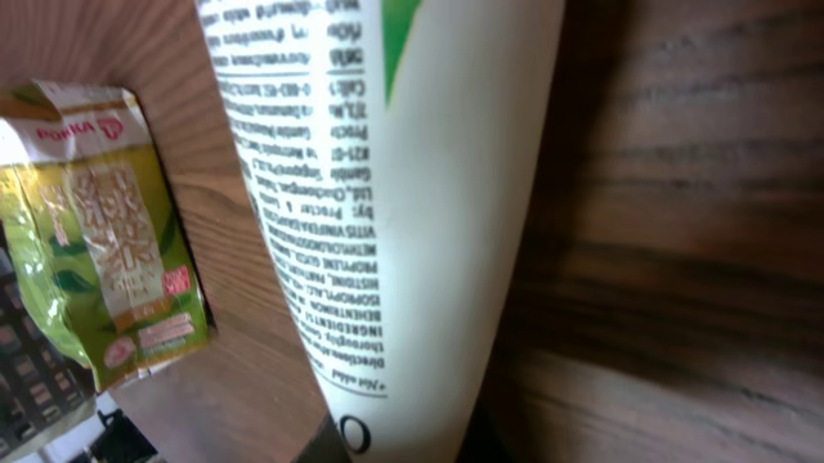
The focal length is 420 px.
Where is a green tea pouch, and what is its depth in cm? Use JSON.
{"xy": [110, 290], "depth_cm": 18.7}
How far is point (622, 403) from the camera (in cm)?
8.9
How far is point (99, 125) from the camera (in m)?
0.174
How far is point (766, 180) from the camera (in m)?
0.061
